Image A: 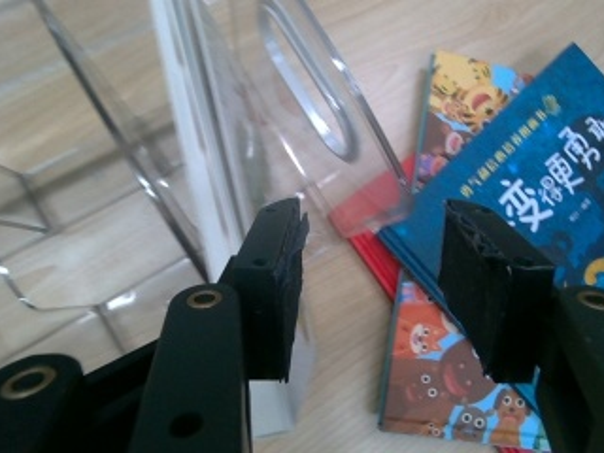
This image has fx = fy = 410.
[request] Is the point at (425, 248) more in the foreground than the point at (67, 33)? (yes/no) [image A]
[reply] No
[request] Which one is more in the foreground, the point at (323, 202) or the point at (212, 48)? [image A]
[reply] It looks like the point at (212, 48) is nearer.
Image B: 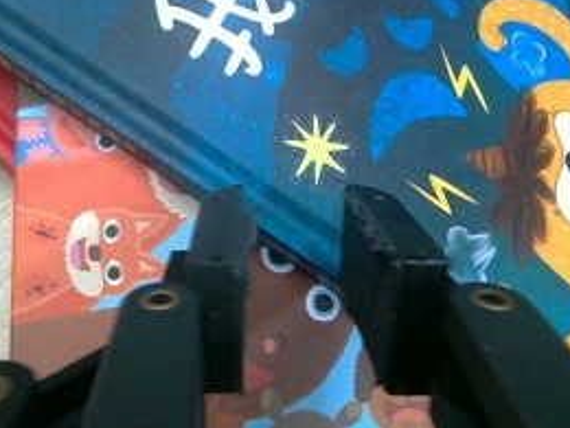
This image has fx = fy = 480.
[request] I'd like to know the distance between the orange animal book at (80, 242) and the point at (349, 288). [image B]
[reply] roughly 59 mm
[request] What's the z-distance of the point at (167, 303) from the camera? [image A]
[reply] It's about 274 mm away.
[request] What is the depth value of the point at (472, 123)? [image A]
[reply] It's roughly 286 mm from the lens.
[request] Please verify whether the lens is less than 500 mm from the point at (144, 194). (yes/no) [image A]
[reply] Yes
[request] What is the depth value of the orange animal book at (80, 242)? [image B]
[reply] About 103 mm.
